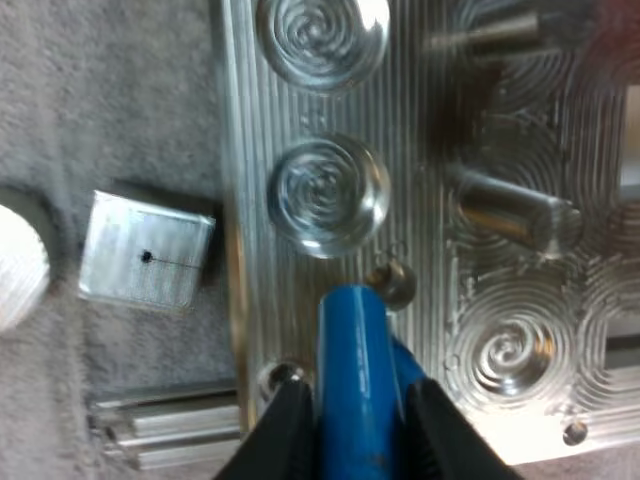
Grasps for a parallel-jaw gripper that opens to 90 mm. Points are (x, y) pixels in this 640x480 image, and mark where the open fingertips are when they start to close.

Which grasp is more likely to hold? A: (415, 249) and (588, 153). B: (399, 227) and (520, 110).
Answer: A

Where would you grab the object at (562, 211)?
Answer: [[480, 265], [531, 152]]

